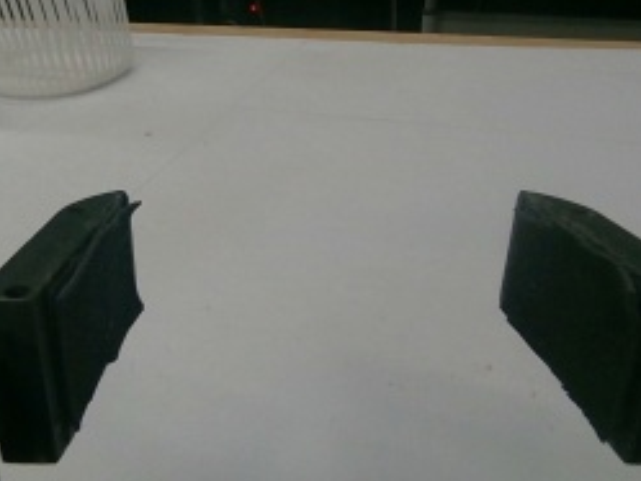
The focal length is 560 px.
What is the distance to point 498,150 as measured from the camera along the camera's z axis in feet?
0.975

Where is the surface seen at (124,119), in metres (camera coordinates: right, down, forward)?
(-0.126, -0.078, 0.347)

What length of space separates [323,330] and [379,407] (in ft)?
0.118

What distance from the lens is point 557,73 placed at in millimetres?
378

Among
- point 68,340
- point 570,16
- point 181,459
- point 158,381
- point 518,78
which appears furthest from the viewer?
point 570,16

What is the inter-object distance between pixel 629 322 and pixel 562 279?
0.015 m

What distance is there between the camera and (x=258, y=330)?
0.198 meters

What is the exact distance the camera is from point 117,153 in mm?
310

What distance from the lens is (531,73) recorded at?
381 millimetres

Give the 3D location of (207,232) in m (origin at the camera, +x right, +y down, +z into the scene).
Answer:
(-0.050, -0.004, 0.244)

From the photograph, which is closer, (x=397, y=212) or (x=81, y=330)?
(x=81, y=330)

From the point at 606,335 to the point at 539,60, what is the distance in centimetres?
36.5

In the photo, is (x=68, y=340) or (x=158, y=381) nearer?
(x=68, y=340)

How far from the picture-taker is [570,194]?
0.859 ft

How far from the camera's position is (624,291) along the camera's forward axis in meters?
0.078

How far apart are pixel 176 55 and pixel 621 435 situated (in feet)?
1.452

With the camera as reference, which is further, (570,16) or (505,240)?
(570,16)

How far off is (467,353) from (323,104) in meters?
0.212

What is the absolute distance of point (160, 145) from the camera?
0.316 metres

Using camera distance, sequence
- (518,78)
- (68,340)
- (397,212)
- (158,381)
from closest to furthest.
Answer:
(68,340)
(158,381)
(397,212)
(518,78)

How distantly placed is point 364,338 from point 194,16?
6.162 ft

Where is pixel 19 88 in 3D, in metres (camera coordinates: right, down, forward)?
(-0.216, -0.109, 0.380)

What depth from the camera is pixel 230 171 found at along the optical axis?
289mm
